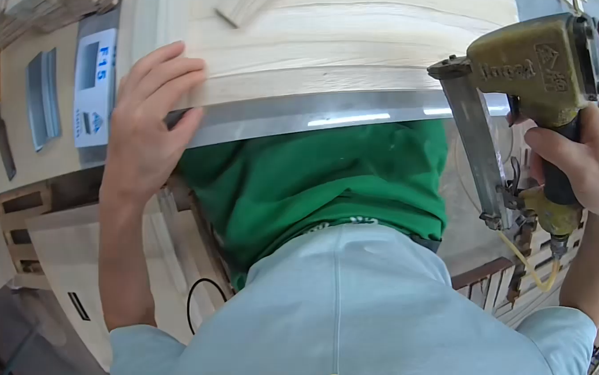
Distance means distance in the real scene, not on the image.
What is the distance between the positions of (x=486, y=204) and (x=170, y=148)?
1.091 ft

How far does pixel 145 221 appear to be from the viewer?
44.6 centimetres

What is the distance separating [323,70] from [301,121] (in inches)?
2.21

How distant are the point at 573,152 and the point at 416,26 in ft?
0.684

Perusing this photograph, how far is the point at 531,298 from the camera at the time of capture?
97.9 centimetres

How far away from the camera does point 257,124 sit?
26.0cm

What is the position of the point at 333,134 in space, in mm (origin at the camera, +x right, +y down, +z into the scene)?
(44, -69, 351)

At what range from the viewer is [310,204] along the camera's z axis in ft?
1.145

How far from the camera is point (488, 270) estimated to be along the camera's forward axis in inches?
41.73

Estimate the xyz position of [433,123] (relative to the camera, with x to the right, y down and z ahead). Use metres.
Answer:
(0.196, -0.093, 0.360)

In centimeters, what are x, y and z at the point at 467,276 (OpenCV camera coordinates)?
(78.7, 44.7, 108.8)

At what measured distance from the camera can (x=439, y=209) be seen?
38.7 centimetres

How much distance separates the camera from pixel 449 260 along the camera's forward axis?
112.3 cm

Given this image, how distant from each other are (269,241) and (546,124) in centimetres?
33.1

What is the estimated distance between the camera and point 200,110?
0.764 ft

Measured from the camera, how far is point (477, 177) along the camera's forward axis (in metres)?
0.251

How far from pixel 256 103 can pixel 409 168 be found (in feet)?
0.800
